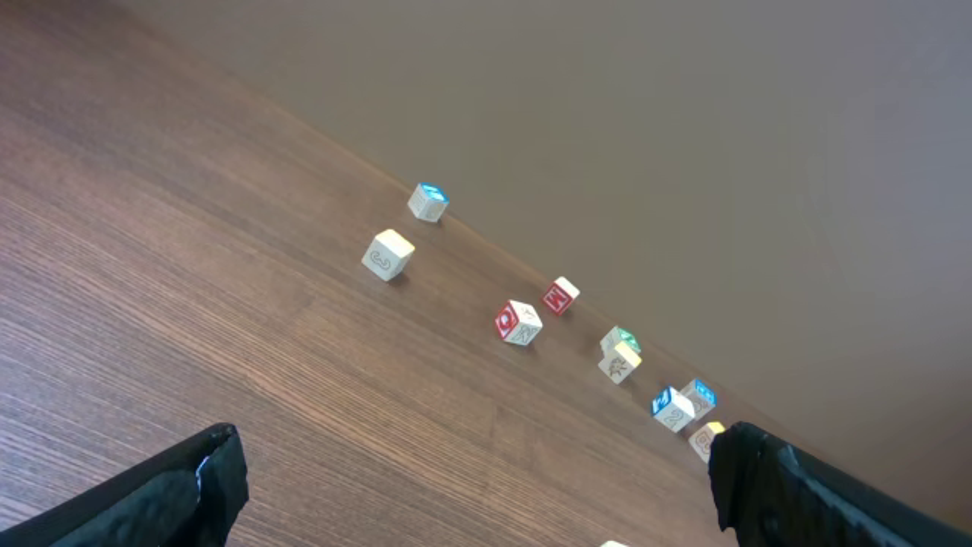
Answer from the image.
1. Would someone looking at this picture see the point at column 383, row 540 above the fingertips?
no
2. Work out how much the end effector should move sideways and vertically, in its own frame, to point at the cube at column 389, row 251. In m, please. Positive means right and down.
(-0.08, 0.10)
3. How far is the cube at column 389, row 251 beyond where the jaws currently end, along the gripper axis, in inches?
12
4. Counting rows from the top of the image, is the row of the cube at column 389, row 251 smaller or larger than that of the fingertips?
smaller
